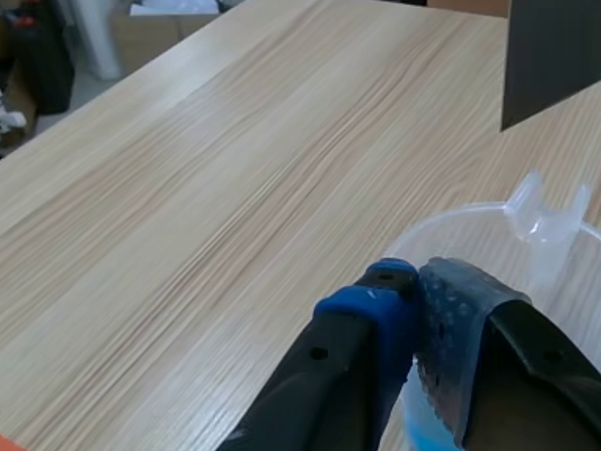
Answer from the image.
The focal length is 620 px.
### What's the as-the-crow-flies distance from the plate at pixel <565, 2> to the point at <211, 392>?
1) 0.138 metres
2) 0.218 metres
2

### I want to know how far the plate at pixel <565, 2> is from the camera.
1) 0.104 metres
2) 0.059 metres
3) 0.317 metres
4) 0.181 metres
4

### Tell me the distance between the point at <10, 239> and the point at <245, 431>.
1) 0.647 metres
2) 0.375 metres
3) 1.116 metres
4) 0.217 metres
2

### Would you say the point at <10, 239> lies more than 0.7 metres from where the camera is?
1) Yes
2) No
2

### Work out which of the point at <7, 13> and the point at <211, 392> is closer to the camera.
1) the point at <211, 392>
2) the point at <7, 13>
1

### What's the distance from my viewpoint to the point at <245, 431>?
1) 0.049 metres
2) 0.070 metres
2

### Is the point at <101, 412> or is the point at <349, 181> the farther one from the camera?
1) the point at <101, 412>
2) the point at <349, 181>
2

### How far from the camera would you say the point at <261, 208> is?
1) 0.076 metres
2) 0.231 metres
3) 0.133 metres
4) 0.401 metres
4

